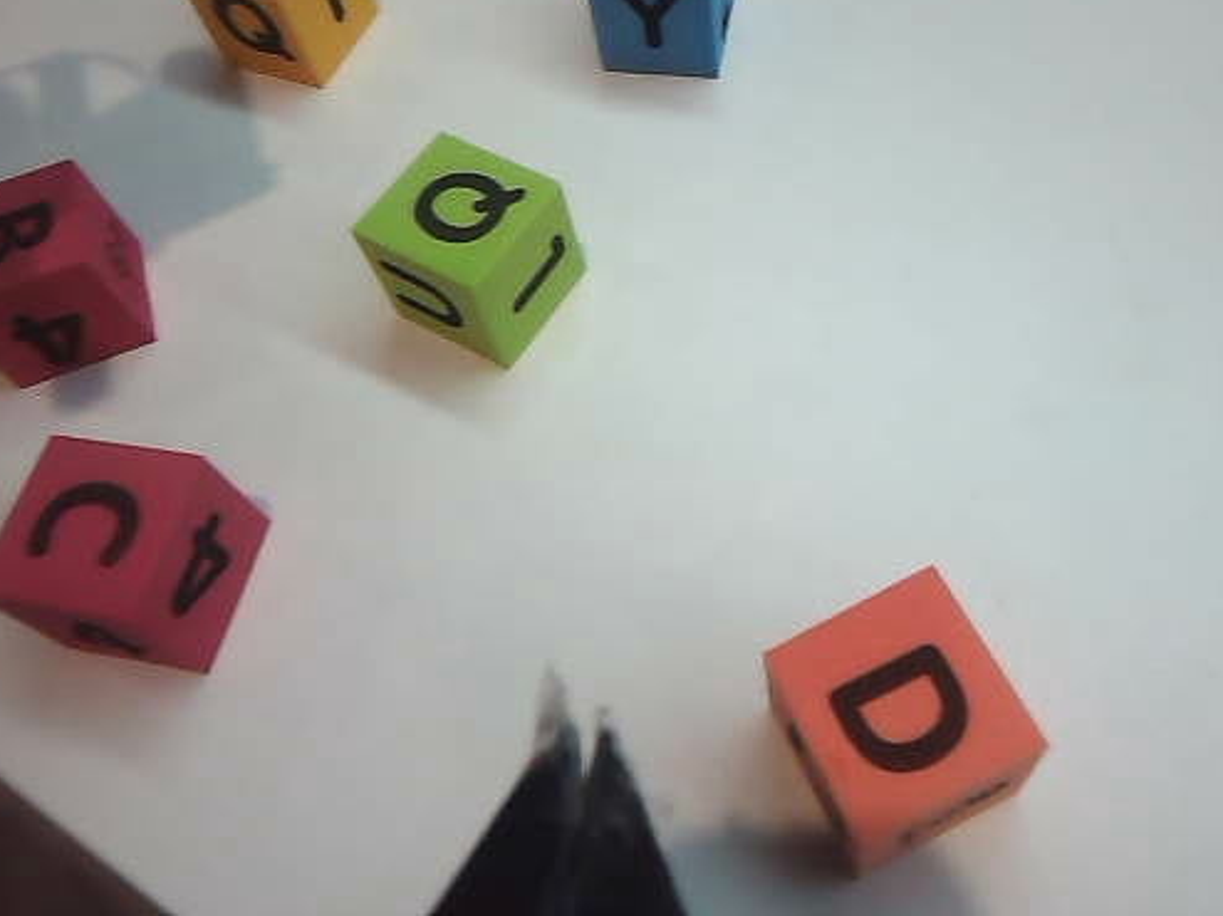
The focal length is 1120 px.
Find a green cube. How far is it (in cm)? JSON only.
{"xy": [471, 248], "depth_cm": 36.4}
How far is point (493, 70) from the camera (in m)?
0.480
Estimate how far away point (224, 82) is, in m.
0.490
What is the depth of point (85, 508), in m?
0.324
